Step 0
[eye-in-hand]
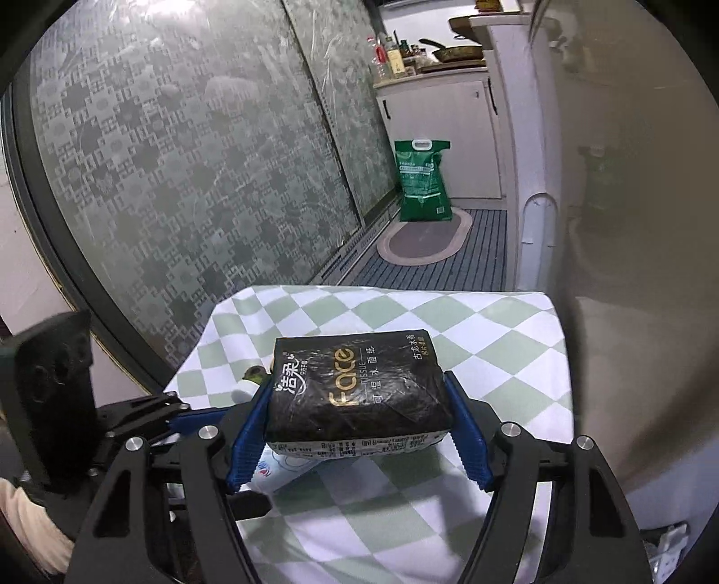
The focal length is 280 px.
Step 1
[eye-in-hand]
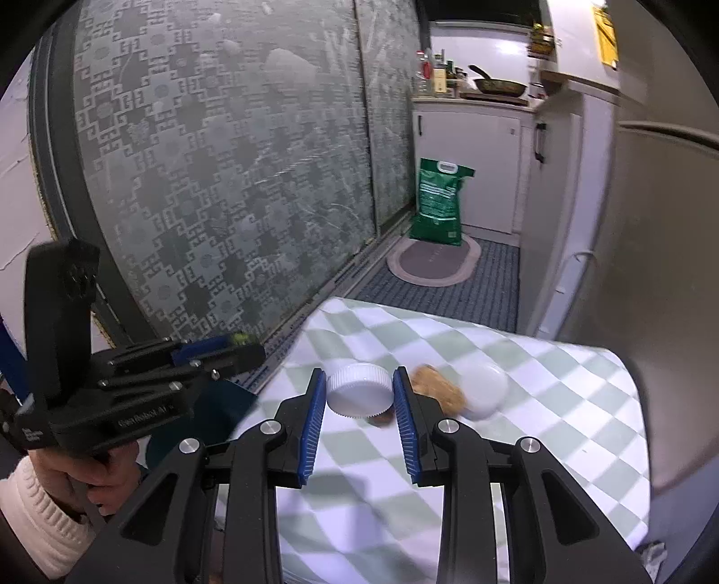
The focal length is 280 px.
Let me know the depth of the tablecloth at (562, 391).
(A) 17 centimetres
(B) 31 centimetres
(A) 17 centimetres

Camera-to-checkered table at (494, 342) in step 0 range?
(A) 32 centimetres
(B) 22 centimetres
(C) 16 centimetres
(C) 16 centimetres

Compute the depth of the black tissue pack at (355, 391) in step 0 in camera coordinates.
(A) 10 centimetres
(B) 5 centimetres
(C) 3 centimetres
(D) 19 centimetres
(A) 10 centimetres

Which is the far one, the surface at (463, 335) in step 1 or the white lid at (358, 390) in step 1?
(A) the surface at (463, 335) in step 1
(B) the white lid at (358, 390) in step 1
(A) the surface at (463, 335) in step 1

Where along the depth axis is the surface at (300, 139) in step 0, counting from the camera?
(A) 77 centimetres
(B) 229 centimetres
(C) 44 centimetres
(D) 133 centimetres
(A) 77 centimetres

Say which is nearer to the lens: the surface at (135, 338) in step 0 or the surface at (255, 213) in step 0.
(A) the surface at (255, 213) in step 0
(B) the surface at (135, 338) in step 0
(B) the surface at (135, 338) in step 0

